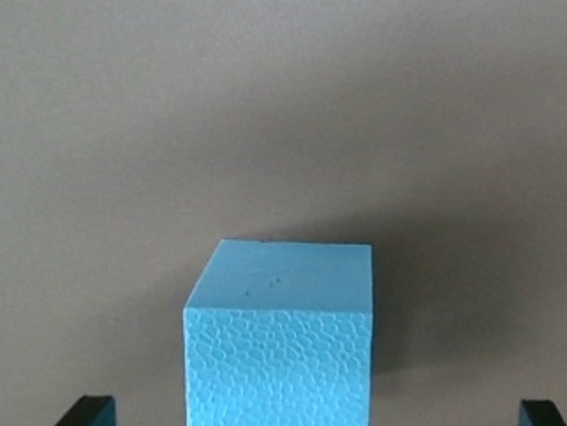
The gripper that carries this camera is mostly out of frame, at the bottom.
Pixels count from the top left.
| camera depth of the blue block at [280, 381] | 22.0 centimeters |
